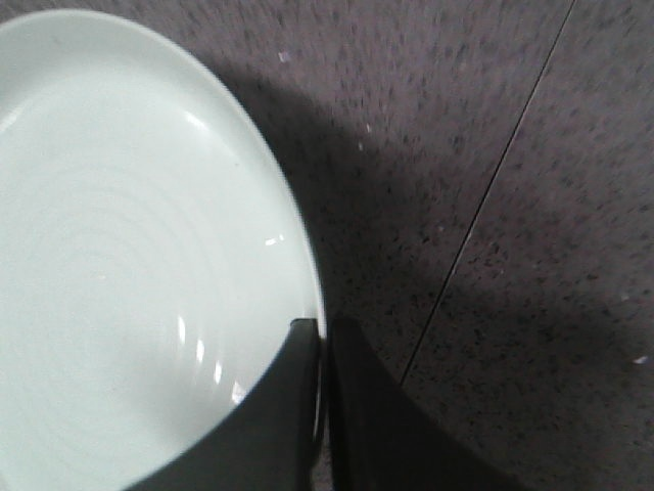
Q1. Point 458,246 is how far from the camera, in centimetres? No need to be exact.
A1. around 21 cm

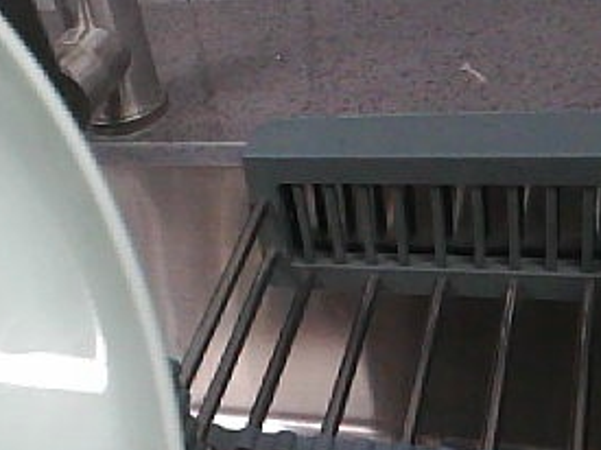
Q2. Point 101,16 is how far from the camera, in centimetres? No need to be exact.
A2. around 54 cm

